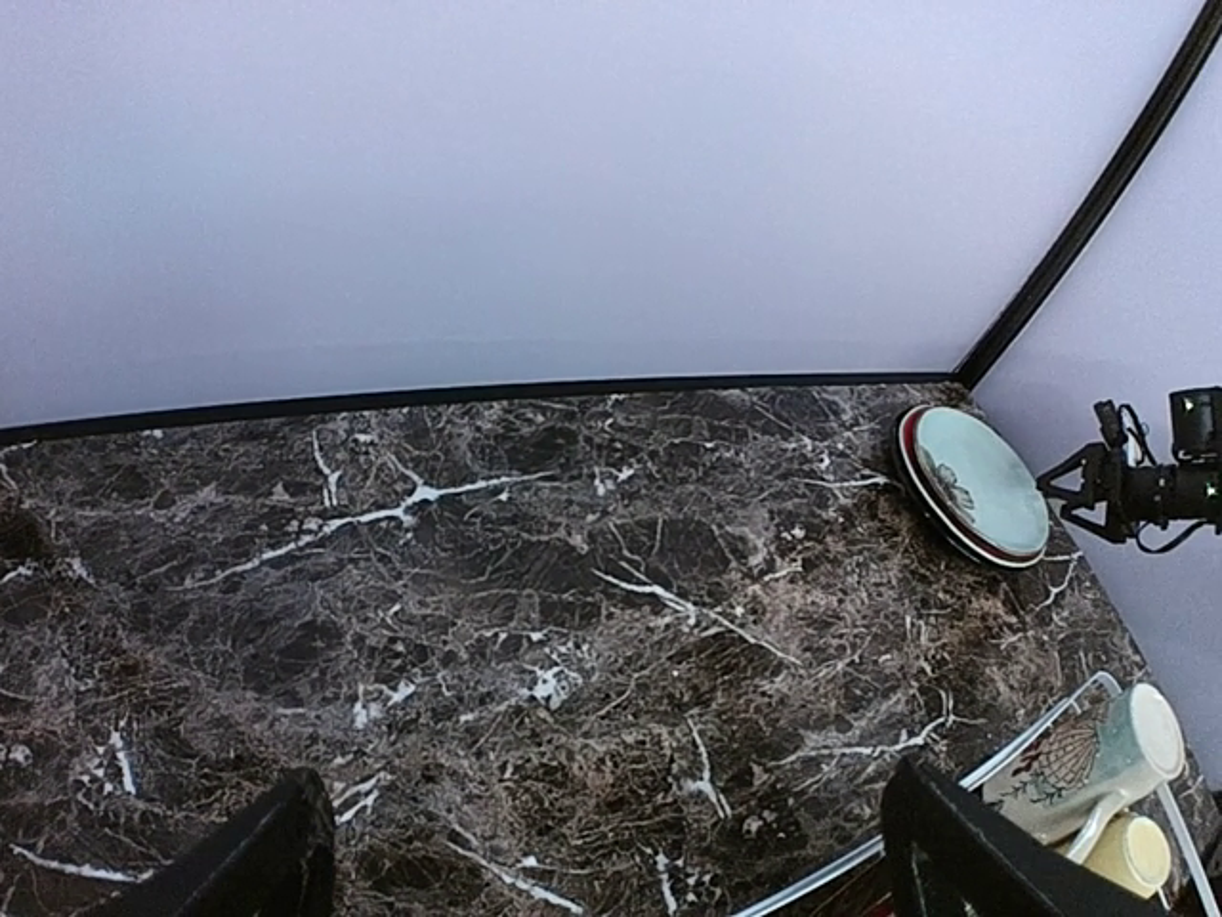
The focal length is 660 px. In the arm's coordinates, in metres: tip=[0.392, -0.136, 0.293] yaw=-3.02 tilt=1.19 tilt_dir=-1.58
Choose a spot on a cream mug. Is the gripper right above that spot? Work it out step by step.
Cream mug: at (1110, 755)
Where the gripper would land: (449, 905)
Gap right in the image ≈ 0.384 m
Gap up in the image ≈ 0.043 m
Image right, in the arm's axes = (cos(yaw), sin(yaw)) = (cos(-3.02), sin(-3.02)) = (-0.993, -0.121)
Image up, in the arm's axes = (-sin(yaw), cos(yaw)) = (0.121, -0.993)
Move = gap right × image right + gap up × image up = 0.384 × (-0.993, -0.121) + 0.043 × (0.121, -0.993) = (-0.376, -0.089) m
Target = tip + move = (0.392, -0.136) + (-0.376, -0.089) = (0.016, -0.225) m
Distance to move = √((-0.376)² + (-0.089)²) = 0.386 m
Lined up (within 0.02 m)? 0.386 ≥ 0.02, so no
